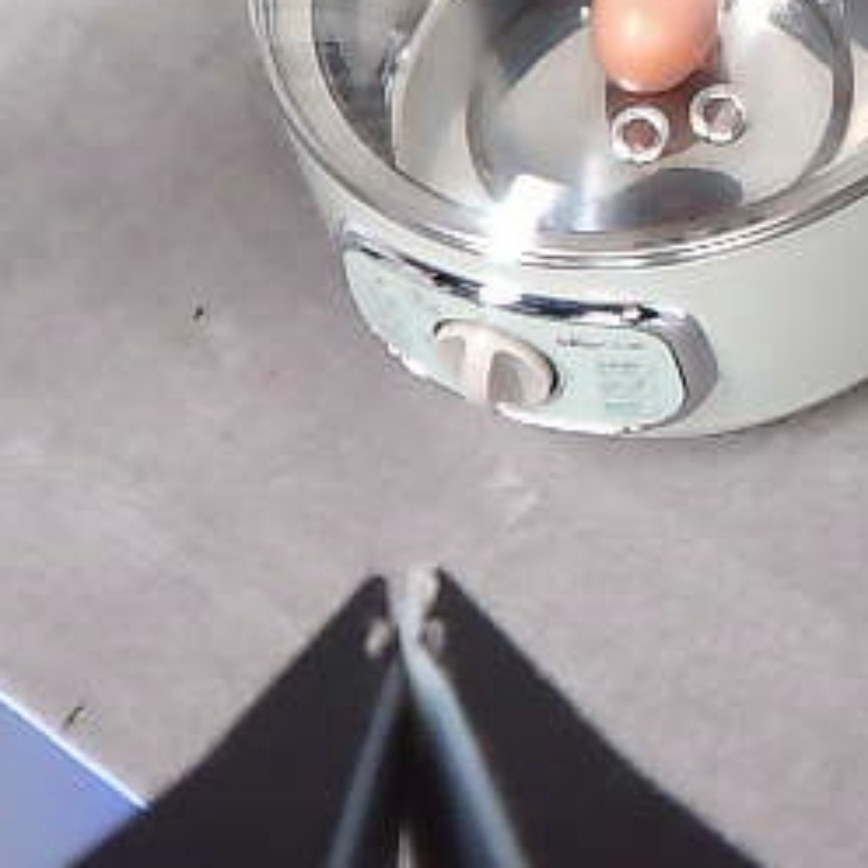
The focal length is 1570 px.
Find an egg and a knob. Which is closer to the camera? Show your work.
Egg: pixel (656, 1), depth ≈ 52.0 cm
Knob: pixel (495, 369), depth ≈ 46.8 cm
Comparison: 46.8 < 52.0
Answer: knob
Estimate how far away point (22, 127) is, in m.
0.680
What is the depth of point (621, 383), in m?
0.470
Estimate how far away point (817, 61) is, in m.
0.568
